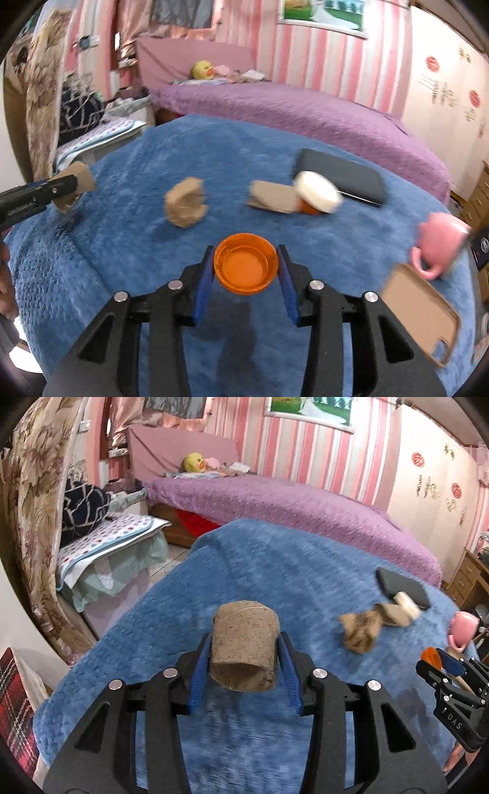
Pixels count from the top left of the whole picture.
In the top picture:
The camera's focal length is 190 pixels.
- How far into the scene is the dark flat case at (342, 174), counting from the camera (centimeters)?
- Around 25.7 centimeters.
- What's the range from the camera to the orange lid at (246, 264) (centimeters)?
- Around 11.2 centimeters.
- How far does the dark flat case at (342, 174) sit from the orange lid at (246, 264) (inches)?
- Around 8.7 inches.
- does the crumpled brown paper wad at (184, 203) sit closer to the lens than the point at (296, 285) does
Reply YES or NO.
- NO.
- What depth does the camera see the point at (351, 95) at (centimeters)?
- Around 203.8 centimeters.
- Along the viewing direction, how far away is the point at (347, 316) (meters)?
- Around 0.061 meters.
